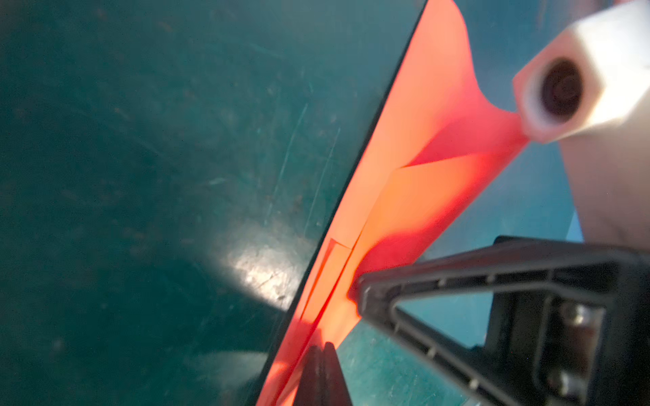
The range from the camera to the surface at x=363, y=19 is 0.076 m.
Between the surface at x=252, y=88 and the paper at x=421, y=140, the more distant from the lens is the paper at x=421, y=140.
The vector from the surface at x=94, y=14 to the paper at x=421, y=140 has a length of 0.106 m.
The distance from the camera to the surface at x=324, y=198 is 0.082 m.
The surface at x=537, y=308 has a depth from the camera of 0.077 m.
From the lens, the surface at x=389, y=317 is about 0.093 m away.
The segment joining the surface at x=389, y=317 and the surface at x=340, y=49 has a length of 0.095 m.
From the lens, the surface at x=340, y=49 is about 0.074 m away.
